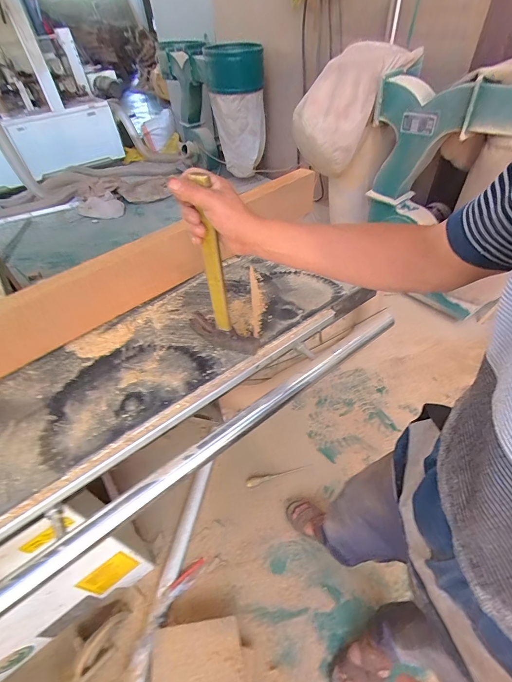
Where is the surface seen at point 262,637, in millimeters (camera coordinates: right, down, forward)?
(20, 883, 958)

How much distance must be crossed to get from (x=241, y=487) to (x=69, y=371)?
2.871 feet

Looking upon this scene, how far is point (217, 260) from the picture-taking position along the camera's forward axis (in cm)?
49.5

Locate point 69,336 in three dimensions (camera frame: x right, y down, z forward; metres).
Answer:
(-0.392, -0.010, 0.678)

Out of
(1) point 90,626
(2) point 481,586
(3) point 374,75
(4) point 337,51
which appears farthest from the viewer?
(4) point 337,51

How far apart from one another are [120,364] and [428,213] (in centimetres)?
179.2

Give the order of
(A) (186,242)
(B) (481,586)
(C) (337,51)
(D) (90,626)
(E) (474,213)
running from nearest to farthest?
(B) (481,586), (E) (474,213), (A) (186,242), (D) (90,626), (C) (337,51)

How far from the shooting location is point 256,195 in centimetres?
84.6

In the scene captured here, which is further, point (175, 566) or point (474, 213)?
point (175, 566)

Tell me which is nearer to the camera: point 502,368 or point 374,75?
point 502,368

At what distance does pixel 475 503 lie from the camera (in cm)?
25.9

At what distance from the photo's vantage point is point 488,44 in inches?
58.91

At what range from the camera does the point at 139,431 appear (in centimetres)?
53.2

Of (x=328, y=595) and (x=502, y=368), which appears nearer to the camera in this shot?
(x=502, y=368)

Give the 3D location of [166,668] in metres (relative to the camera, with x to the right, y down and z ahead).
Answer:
(-0.237, 0.862, 0.847)

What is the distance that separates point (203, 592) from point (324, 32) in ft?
9.695

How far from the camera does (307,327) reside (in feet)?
2.204

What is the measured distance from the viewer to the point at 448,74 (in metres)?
1.568

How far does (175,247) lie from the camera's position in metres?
0.725

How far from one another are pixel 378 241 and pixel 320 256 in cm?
7.6

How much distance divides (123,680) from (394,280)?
1240mm

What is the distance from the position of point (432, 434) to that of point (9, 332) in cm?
72.6

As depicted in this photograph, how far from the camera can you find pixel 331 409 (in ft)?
4.850
